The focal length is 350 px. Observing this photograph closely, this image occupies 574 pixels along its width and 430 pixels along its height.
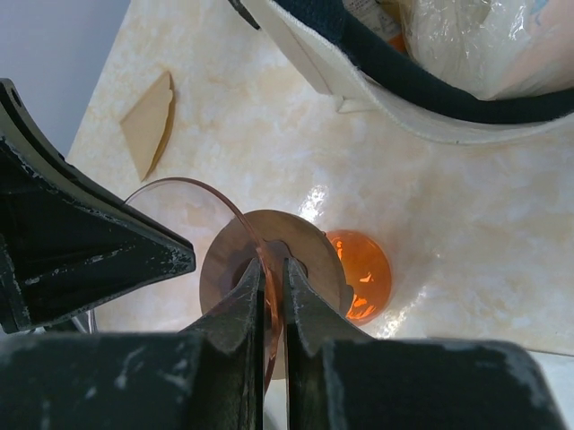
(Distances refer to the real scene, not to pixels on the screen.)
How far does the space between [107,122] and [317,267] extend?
49.6 centimetres

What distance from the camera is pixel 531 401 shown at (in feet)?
0.103

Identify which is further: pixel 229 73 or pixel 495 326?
pixel 229 73

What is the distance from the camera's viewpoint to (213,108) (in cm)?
43.5

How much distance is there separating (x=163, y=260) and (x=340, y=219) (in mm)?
195

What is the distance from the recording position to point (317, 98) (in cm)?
36.3

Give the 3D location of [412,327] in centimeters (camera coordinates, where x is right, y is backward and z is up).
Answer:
(10.6, -29.7, -9.3)

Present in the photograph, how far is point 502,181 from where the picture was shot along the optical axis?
0.273m

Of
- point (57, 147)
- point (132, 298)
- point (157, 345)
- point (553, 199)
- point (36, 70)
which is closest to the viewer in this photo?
point (157, 345)

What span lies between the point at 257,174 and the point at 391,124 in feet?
0.495

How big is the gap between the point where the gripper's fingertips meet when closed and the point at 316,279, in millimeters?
49

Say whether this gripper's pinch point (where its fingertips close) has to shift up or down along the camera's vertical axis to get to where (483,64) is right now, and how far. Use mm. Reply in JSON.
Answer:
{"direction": "up", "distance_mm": 93}

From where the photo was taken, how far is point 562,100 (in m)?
0.170

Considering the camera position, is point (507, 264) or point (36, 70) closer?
point (507, 264)

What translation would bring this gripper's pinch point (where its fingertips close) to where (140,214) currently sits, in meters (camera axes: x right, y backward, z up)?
(-0.071, -0.029, 0.022)

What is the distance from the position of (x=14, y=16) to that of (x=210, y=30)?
30.2cm

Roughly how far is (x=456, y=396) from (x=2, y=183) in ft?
0.535

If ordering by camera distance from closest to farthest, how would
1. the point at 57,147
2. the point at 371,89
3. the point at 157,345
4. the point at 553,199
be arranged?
the point at 157,345 < the point at 371,89 < the point at 553,199 < the point at 57,147

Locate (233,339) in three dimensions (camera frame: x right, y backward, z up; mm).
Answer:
(-11, -69, -24)

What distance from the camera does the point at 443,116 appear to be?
0.171 metres

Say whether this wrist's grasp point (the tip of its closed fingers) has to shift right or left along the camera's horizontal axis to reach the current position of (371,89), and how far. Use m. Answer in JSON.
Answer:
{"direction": "right", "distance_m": 0.027}

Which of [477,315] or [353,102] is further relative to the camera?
[353,102]

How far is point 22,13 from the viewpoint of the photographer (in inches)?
20.01

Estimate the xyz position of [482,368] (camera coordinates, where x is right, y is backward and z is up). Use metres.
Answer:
(0.018, -0.033, -0.014)

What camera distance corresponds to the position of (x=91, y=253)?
0.163 metres

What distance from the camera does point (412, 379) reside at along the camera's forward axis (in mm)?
32

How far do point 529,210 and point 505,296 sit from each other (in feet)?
0.225
